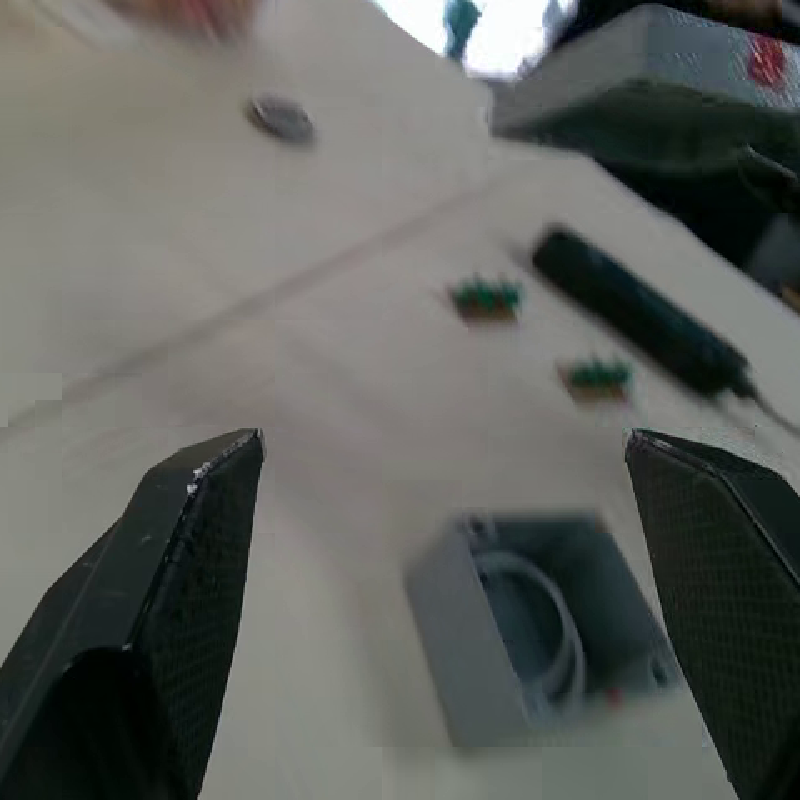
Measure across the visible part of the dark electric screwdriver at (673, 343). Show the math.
True size ≈ 3.7 cm
Endpoints: (660, 363), (692, 318)
Size in pixels = sqrt((692 - 660)^2 + (363 - 318)^2) = 55 px
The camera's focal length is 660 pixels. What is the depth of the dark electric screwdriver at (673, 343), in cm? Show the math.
Distance = focal length * true size / size in pixels = 660 * 3.7 / 55 = 44.4 cm
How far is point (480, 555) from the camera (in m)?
0.253
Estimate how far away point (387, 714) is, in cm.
22.1
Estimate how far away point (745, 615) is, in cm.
7.0
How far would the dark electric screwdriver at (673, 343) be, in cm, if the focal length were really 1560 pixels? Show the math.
Distance = focal length * true size / size in pixels = 1560 * 3.7 / 55 = 104.9 cm
